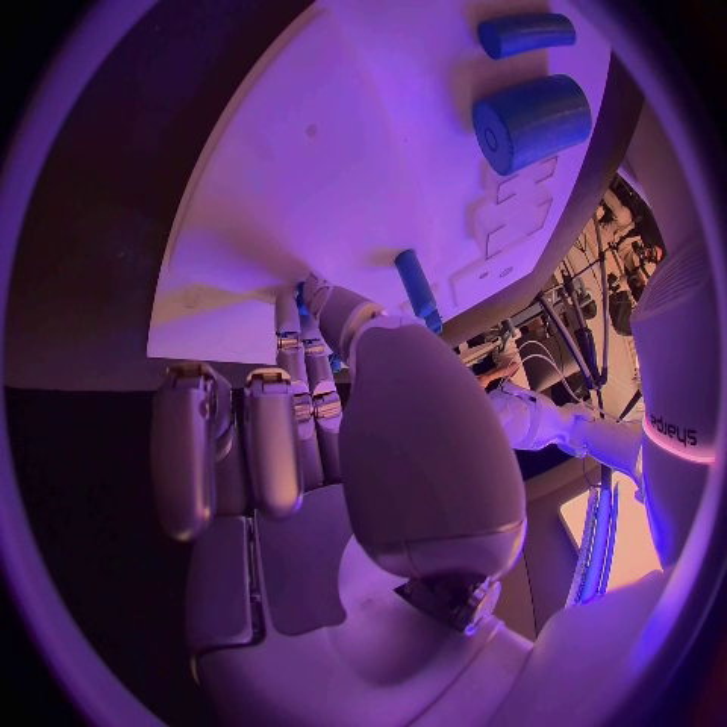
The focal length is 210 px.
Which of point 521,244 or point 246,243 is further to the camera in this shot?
point 521,244

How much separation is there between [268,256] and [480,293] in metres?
0.314

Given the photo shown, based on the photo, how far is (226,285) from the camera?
0.376 feet

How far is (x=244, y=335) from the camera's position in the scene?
0.176 meters

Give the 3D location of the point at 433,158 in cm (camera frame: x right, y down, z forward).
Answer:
(4.1, -8.9, 8.5)

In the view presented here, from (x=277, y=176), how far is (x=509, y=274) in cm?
33.9

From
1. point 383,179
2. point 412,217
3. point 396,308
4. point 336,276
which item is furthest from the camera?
point 396,308

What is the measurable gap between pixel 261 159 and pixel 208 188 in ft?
0.084

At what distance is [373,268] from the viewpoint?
0.506 feet

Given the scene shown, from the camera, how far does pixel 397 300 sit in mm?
220

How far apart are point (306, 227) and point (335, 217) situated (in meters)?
0.017

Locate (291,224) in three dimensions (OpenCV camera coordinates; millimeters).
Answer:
(-35, -59, 97)

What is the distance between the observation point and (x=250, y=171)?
65 mm

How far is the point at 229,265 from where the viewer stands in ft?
0.337

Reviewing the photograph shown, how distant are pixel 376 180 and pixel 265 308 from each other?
0.372ft

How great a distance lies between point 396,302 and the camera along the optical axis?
0.221m

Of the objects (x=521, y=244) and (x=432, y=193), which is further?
(x=521, y=244)

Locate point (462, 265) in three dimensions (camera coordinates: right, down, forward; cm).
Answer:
(11.3, -8.4, 19.4)

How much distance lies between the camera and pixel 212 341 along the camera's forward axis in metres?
0.163

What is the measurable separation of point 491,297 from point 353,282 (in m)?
0.332

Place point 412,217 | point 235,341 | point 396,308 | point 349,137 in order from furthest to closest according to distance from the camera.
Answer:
1. point 396,308
2. point 235,341
3. point 412,217
4. point 349,137

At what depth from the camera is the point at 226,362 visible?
207 mm

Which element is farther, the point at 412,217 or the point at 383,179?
the point at 412,217
